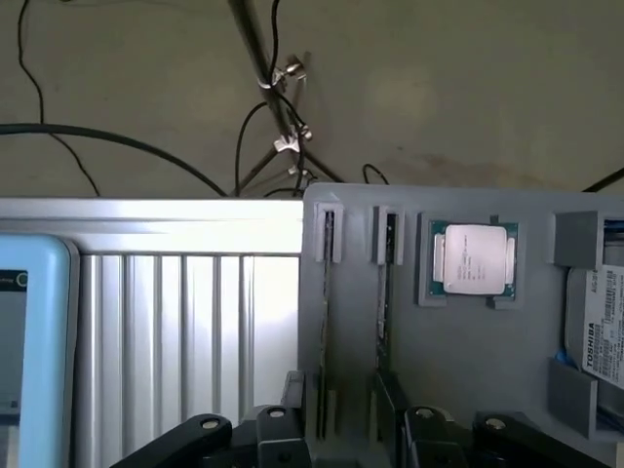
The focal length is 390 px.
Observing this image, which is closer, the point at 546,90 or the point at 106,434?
the point at 106,434

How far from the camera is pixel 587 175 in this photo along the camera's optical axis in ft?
3.59

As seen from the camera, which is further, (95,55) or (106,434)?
(95,55)

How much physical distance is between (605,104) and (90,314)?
138.7 centimetres

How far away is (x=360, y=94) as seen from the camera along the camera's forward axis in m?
1.11

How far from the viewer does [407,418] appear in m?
0.10

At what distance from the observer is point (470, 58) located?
1.11 meters

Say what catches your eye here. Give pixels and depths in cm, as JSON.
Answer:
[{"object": "hard drive", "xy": [596, 321], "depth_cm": 21.2}, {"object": "ram stick", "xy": [325, 313], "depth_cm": 23.4}]

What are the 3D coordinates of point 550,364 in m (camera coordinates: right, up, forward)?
(0.153, -0.080, 0.243)

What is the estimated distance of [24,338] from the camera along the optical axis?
0.736 ft

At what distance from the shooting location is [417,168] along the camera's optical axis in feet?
3.63

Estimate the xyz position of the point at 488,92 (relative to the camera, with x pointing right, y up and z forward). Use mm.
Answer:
(518, 426, 1108)

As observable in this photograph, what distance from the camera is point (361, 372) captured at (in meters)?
0.25

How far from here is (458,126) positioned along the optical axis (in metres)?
1.11

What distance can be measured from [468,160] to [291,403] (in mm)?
1130

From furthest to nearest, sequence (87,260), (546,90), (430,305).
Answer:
(546,90)
(87,260)
(430,305)

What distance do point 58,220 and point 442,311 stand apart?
261 millimetres

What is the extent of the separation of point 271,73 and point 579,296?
13.56 inches
